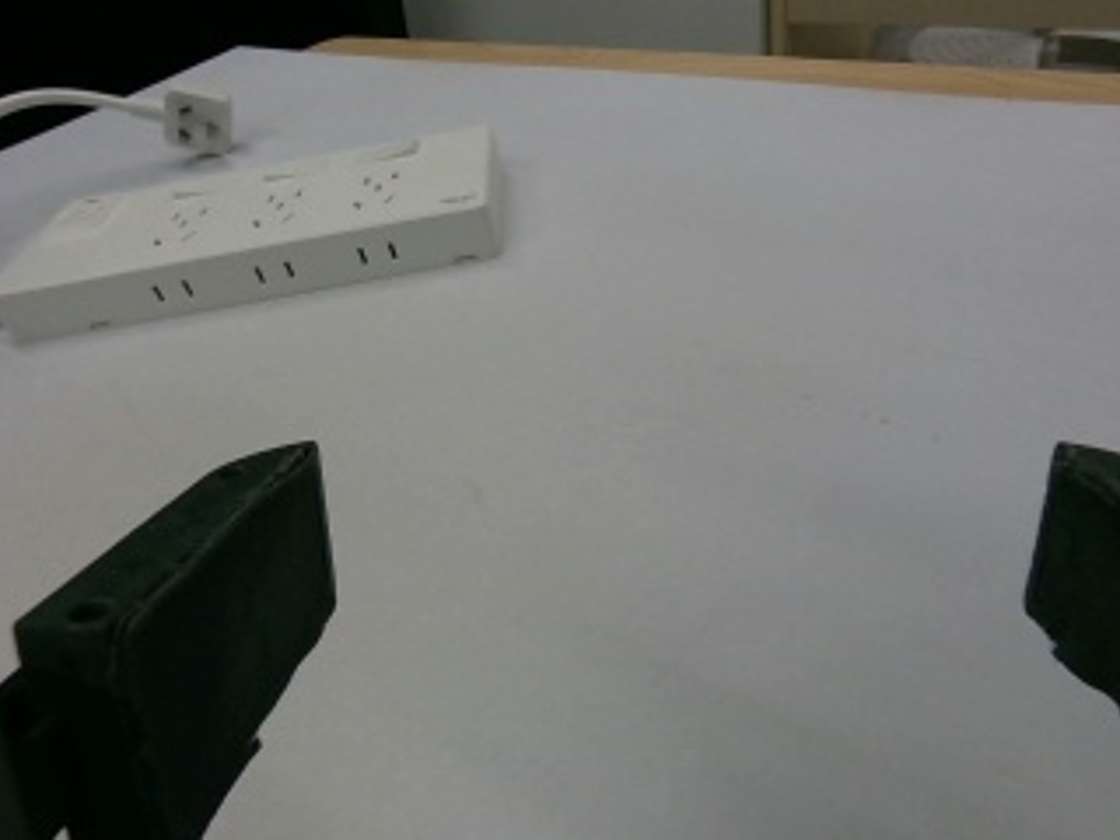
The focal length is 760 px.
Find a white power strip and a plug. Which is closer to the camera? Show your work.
White power strip: pixel (379, 211), depth ≈ 31.1 cm
Plug: pixel (197, 110), depth ≈ 43.9 cm
Compare the depths: 31.1 < 43.9
Answer: white power strip
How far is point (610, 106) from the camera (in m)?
0.423
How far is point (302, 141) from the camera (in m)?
0.456
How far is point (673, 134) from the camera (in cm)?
38.5
